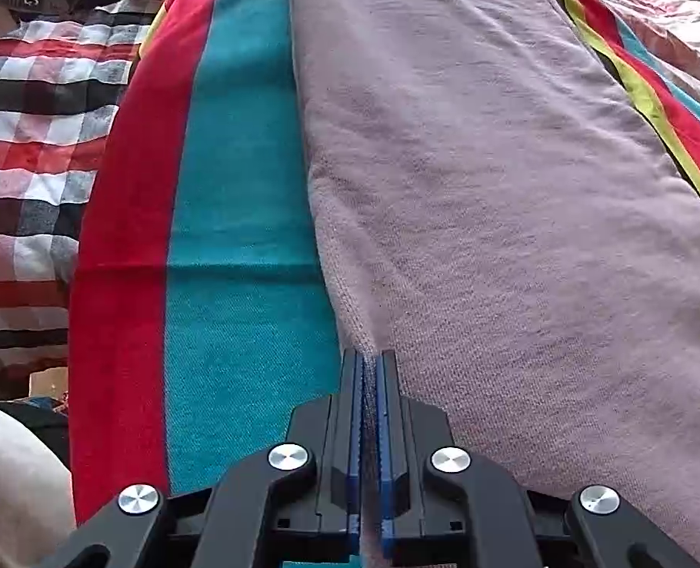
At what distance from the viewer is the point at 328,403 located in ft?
0.329

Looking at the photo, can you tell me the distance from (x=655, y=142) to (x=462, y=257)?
0.524ft

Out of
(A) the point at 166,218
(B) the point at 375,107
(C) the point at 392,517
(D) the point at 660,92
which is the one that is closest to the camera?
(C) the point at 392,517

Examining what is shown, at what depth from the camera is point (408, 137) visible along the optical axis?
0.177m

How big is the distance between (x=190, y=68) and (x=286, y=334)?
148 mm

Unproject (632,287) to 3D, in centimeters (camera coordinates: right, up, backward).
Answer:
(10.8, -0.3, -15.9)

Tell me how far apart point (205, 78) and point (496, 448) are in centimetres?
19.5

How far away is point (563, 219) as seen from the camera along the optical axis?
17.0 centimetres

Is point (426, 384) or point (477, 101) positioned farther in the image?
point (477, 101)

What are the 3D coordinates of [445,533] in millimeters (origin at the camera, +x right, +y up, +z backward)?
(15, -40, -68)

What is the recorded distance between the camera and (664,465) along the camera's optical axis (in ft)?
0.411

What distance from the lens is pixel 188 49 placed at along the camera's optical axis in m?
0.214

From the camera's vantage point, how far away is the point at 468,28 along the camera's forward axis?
0.225 m

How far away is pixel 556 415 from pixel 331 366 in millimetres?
70

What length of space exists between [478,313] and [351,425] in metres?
0.068

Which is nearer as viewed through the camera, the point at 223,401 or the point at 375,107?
the point at 223,401

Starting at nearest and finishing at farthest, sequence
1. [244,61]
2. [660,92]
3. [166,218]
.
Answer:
1. [166,218]
2. [244,61]
3. [660,92]

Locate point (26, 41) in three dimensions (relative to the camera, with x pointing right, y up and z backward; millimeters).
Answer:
(-399, 285, -421)

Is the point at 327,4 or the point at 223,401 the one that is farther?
the point at 327,4

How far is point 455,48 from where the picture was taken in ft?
0.704

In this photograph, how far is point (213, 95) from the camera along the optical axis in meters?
0.194

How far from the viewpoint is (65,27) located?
45.3cm

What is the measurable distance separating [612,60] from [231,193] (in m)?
0.300
